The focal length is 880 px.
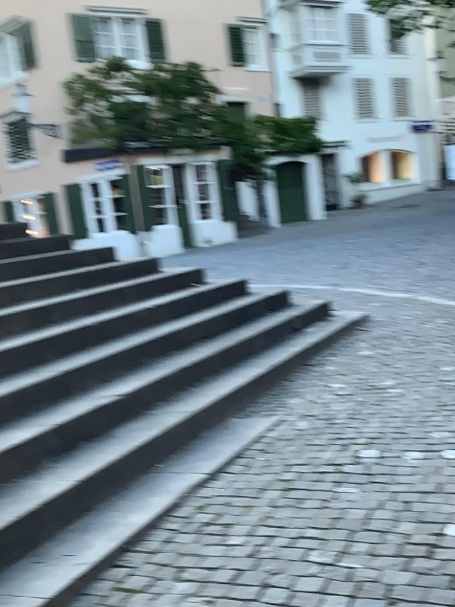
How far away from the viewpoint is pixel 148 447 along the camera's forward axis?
433 cm

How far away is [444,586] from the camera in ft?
8.96

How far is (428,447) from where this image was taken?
415 centimetres

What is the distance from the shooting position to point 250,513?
11.6ft

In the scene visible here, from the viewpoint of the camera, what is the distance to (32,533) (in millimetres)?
3291

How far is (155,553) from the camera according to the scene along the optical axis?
3203 millimetres

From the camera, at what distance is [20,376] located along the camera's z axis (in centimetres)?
465

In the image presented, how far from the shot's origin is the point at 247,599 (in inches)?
110
